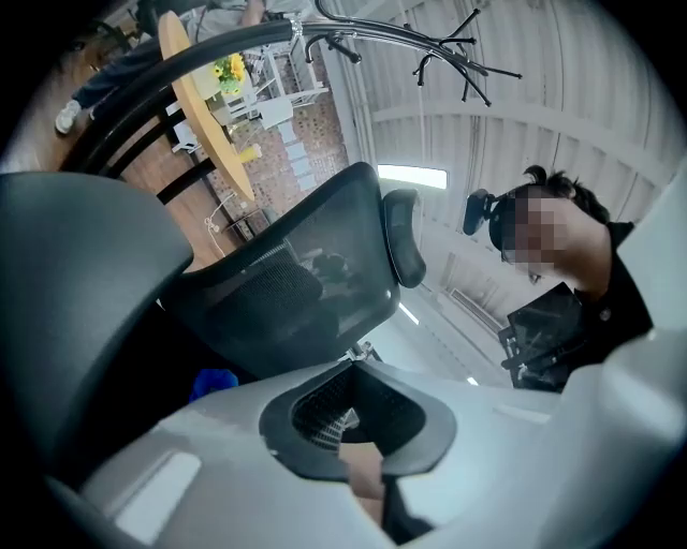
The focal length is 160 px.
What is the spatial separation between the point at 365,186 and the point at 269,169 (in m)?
2.391

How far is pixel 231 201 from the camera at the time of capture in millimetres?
1918

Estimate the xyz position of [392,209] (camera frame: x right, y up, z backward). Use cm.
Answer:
(12.0, 17.6, -40.1)

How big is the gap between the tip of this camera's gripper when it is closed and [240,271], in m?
0.242

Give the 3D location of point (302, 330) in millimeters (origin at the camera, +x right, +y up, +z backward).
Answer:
(-108, -132, -375)

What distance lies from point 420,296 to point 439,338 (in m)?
1.116

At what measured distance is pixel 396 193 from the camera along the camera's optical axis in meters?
0.383

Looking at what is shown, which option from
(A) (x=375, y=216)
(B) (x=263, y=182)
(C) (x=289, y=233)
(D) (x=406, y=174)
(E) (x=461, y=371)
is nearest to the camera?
(C) (x=289, y=233)

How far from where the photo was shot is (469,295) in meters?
2.245

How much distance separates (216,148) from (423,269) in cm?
72.7

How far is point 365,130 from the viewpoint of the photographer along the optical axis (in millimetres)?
1909

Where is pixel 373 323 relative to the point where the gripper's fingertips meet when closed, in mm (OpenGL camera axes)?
(78, -101, -408)

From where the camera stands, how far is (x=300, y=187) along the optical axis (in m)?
2.280

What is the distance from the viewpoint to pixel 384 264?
47.9 centimetres

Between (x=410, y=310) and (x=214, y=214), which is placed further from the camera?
(x=410, y=310)

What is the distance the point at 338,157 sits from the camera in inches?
90.05

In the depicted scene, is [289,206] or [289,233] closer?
[289,233]

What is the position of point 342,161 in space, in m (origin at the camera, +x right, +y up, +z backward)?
(-0.064, 1.906, -2.352)

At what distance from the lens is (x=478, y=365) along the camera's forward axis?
2297 mm

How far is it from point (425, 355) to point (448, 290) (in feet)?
5.779

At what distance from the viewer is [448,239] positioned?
2.008 m

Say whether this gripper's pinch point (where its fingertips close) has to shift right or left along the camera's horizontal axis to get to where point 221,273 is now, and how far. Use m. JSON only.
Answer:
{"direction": "left", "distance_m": 0.214}

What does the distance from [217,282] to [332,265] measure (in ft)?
0.763

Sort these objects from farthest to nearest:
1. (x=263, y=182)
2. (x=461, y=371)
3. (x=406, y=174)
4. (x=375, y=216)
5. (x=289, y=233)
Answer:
(x=461, y=371)
(x=263, y=182)
(x=406, y=174)
(x=375, y=216)
(x=289, y=233)

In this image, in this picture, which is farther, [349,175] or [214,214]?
[214,214]

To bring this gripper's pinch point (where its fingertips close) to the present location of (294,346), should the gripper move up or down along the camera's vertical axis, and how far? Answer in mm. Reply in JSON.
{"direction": "down", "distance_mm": 124}

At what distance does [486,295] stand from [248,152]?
302.2 centimetres
